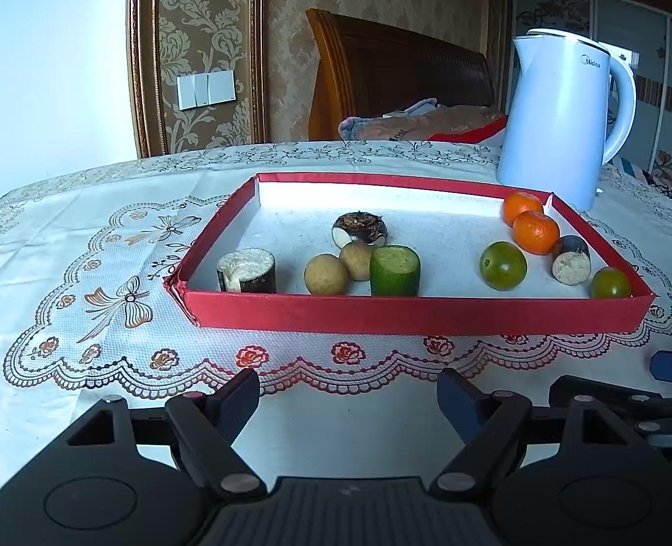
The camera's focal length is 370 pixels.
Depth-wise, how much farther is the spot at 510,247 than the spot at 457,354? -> 4.1 centimetres
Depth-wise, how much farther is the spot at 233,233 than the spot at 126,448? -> 23.0 centimetres
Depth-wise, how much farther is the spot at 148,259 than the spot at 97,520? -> 24.1 centimetres
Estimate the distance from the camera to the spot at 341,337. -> 21.1 centimetres
